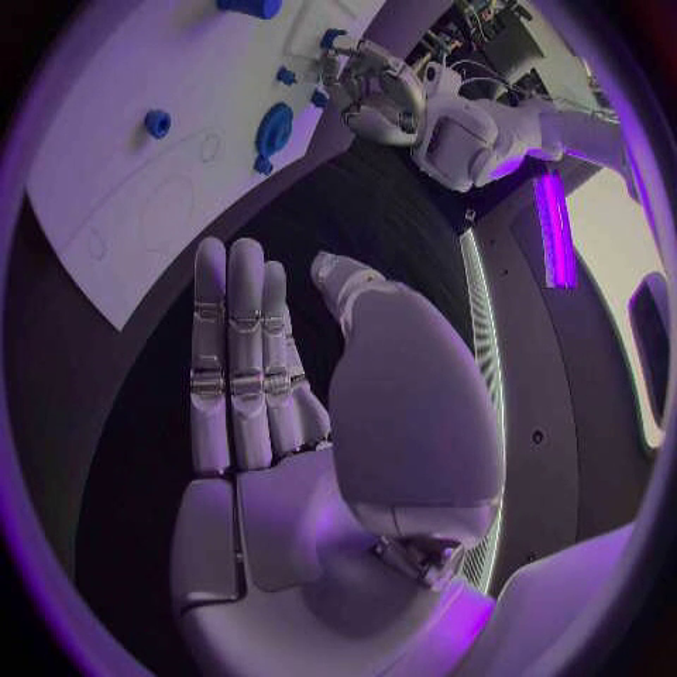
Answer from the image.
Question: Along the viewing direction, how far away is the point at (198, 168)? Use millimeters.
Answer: About 124 millimeters.

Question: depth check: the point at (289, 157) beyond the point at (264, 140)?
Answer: Yes.

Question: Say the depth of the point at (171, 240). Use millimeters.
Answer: About 145 millimeters.

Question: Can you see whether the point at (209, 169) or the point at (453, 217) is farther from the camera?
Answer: The point at (453, 217).

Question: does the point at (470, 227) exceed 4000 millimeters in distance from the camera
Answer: No.

